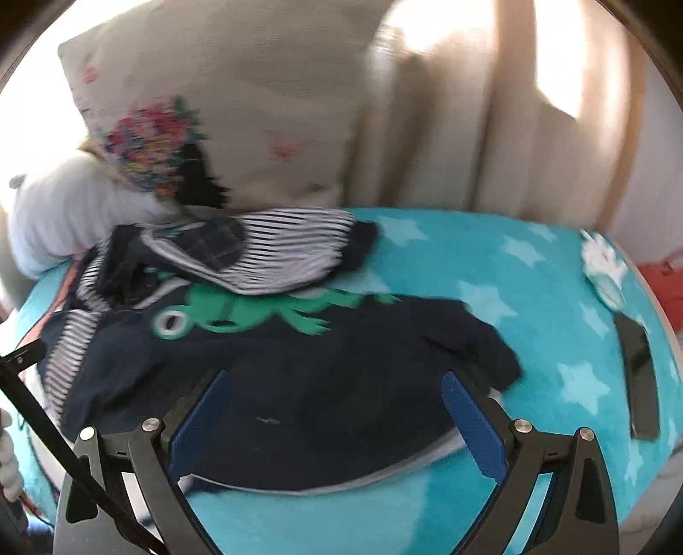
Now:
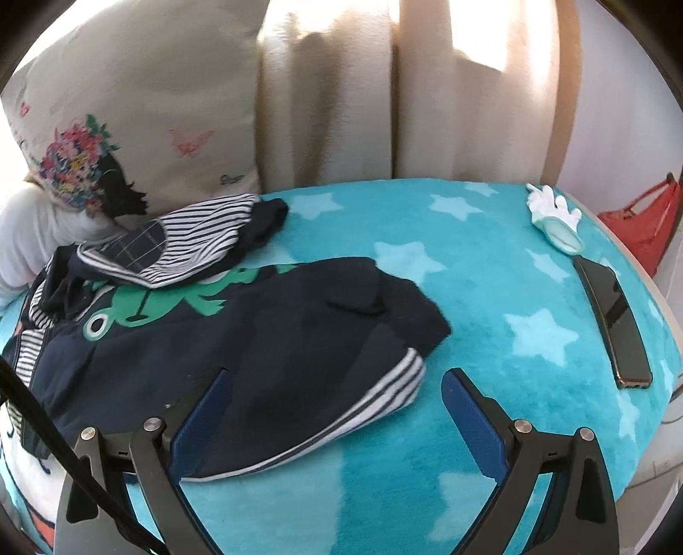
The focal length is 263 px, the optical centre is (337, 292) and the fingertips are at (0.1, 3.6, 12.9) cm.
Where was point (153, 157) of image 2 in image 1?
[245, 154]
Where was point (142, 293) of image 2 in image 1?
[226, 296]
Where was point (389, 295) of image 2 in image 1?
[477, 338]
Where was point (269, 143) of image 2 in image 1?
[360, 159]
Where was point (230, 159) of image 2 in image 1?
[322, 169]
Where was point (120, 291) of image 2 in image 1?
[197, 289]
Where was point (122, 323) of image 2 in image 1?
[205, 327]
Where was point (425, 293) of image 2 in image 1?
[503, 338]
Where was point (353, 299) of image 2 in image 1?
[448, 339]
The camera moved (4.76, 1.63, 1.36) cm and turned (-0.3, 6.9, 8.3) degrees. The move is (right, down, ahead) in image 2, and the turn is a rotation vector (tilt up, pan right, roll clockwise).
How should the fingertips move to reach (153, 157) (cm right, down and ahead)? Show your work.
Same point in image 1: (245, 154)
Lens distortion: too large to triangulate
Estimated depth: about 17.4 cm
Right of the camera: about -17.0 cm
Down from the camera: about -12.5 cm
From the fingertips = (right, down, depth) - fingertips = (-17.0, -12.5, 17.4) - (0.1, 3.6, 12.9) = (-17.1, -16.1, 4.5) cm
If I closed now, would that point be between the fingertips? no
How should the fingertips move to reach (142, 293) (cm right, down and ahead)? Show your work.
Same point in image 1: (226, 296)
Lens distortion: too large to triangulate
Estimated depth: about 17.2 cm
Right of the camera: about -16.0 cm
Down from the camera: about 0.0 cm
From the fingertips = (right, down, depth) - fingertips = (-16.0, 0.0, 17.2) - (0.1, 3.6, 12.9) = (-16.1, -3.6, 4.3) cm
If I closed now, would that point be between the fingertips? no
